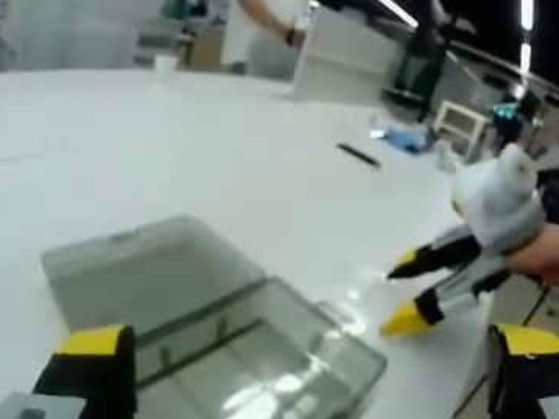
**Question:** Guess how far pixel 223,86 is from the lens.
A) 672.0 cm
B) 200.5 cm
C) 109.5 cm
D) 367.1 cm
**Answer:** C)

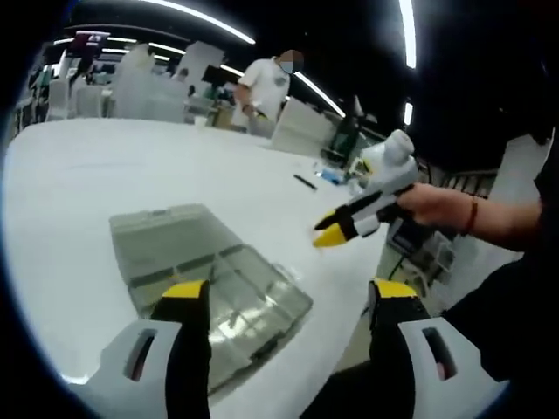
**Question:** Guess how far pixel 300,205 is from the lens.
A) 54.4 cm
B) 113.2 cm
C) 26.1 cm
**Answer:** A)

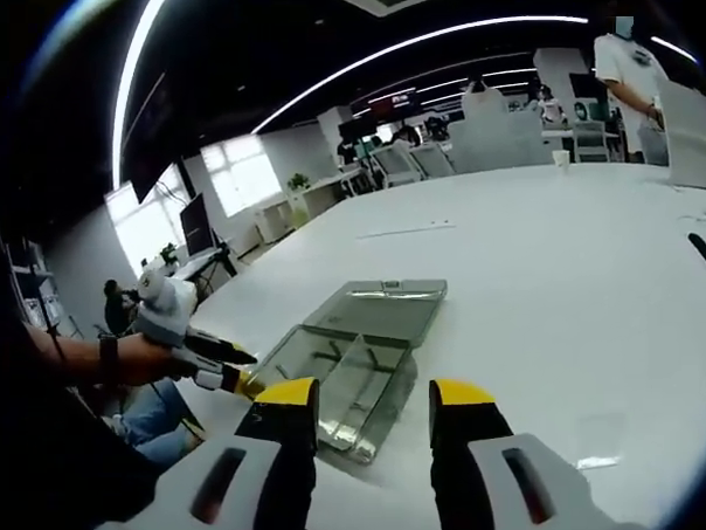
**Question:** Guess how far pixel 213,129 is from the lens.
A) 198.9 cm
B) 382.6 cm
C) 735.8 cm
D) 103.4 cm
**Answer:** B)

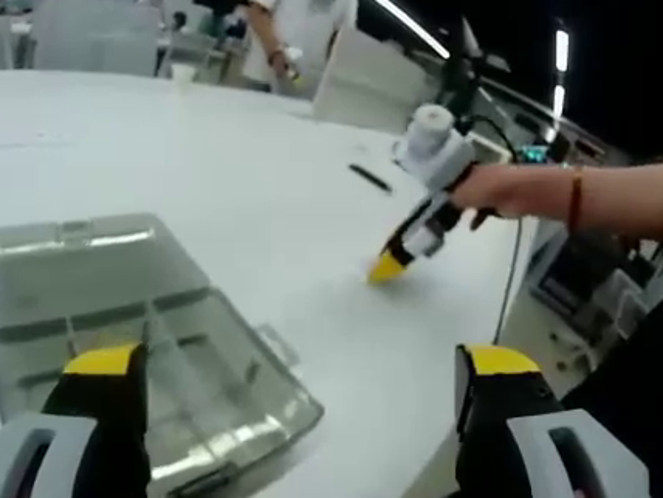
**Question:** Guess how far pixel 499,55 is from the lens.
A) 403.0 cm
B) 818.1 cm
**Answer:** A)

